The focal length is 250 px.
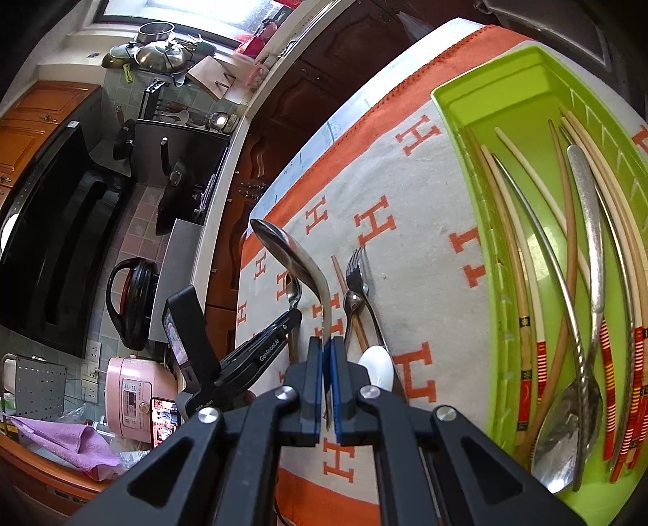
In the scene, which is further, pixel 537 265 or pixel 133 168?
pixel 133 168

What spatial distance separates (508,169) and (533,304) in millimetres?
98

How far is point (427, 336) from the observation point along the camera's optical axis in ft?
0.54

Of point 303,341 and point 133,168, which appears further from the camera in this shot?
point 133,168

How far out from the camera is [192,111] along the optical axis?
886 mm

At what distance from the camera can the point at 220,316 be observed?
1.858 feet

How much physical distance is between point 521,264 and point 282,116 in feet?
3.46

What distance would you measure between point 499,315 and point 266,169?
91.1 cm

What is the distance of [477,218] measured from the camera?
107mm

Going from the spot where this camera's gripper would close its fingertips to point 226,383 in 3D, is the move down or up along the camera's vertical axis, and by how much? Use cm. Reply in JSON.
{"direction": "down", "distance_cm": 4.7}

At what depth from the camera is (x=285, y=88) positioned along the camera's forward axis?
0.75 metres

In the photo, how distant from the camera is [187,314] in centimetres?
18.3

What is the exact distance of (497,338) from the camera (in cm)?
8.7

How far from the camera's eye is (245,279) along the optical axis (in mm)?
507

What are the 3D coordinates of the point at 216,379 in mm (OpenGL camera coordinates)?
(-89, -82, -176)

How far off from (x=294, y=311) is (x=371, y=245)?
124 millimetres

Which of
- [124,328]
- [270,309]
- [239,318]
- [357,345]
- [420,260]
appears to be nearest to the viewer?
[420,260]

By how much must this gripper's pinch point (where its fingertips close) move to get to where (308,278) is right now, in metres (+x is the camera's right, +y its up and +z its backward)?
(-0.010, 0.037, -0.006)

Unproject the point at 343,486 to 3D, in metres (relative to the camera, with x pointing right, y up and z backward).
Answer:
(0.018, -0.200, -0.176)

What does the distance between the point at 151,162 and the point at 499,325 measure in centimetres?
130.6

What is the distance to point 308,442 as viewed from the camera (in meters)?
0.07

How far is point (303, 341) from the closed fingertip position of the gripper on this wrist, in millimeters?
163

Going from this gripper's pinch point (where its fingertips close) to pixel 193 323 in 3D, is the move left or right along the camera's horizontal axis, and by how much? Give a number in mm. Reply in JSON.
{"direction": "left", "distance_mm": 111}

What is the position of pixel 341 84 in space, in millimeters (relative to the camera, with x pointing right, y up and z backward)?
(63, 756, -741)

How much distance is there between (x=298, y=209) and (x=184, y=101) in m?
1.09

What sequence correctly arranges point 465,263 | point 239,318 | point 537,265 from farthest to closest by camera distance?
point 239,318 > point 465,263 > point 537,265

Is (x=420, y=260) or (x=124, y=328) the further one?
(x=124, y=328)
